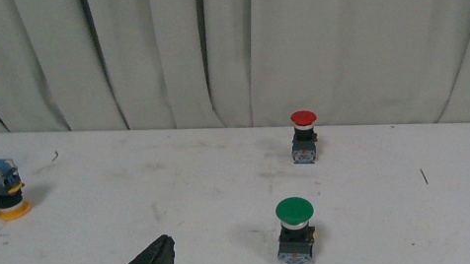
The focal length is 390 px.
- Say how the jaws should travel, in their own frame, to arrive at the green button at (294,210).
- left by 2 mm, down by 181 mm, forward by 234 mm
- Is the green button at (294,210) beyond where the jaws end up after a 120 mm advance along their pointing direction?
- yes
